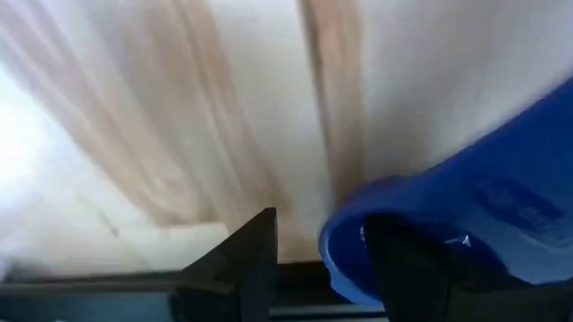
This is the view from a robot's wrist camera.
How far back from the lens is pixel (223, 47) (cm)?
8

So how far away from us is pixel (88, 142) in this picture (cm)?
10

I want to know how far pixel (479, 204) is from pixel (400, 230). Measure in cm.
3

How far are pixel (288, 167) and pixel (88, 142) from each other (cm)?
7

